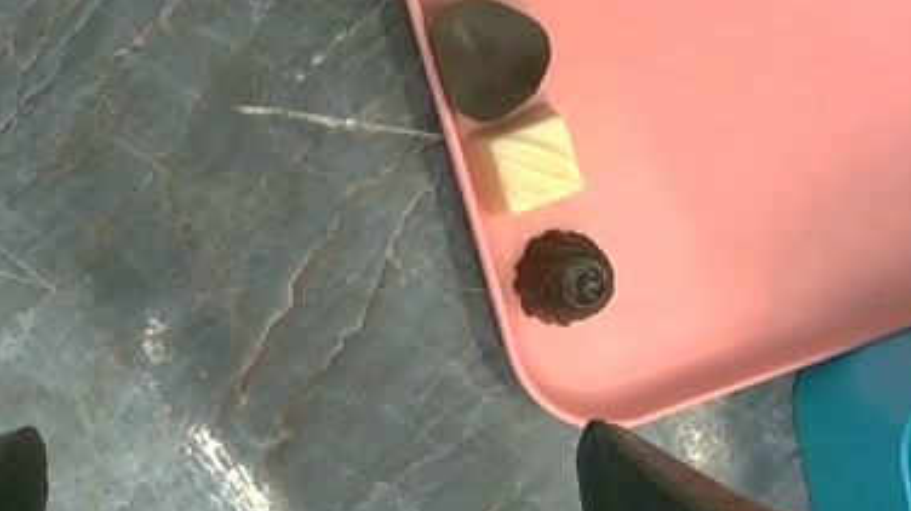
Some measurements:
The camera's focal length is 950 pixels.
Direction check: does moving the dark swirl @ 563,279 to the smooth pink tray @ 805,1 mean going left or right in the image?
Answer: right
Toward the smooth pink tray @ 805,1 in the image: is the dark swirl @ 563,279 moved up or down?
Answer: up
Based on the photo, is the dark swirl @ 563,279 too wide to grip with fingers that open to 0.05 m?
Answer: no
